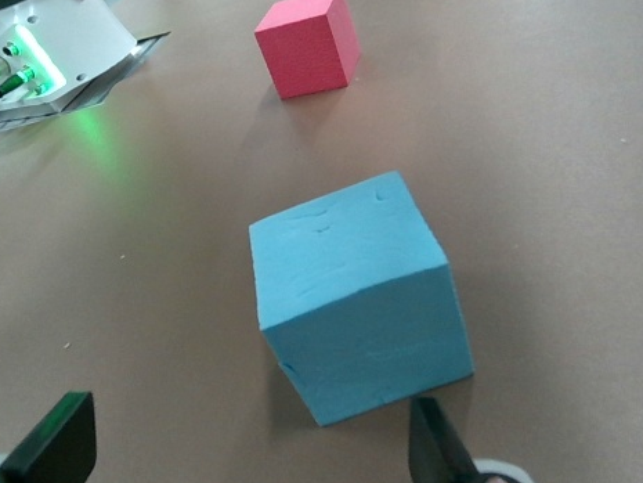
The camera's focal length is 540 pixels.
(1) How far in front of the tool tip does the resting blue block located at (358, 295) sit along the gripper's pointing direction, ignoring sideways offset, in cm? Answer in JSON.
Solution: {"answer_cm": 0.9}
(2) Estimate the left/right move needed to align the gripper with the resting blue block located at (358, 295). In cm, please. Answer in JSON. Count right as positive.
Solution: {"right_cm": 3.2}
